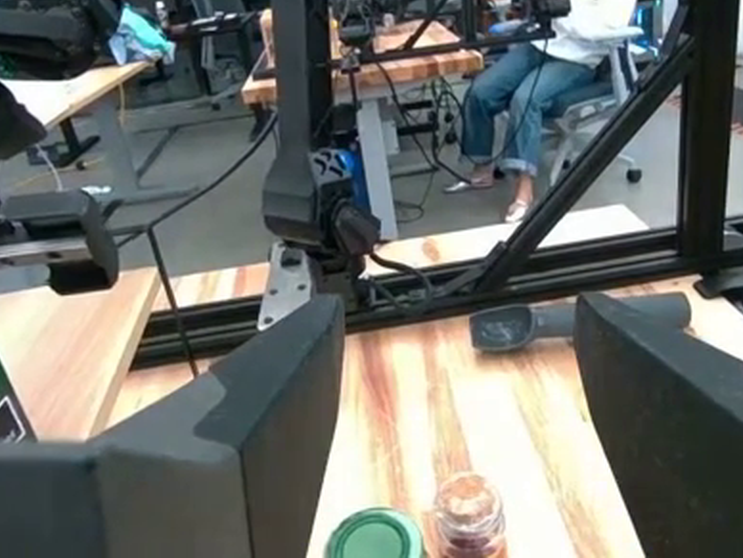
The up/down move of the end effector in its own frame that lines it up with the green-lidded jar is 18 cm down.
The approach-axis offset between the TCP and the green-lidded jar is 12 cm.
To center on the green-lidded jar, the arm must translate left.
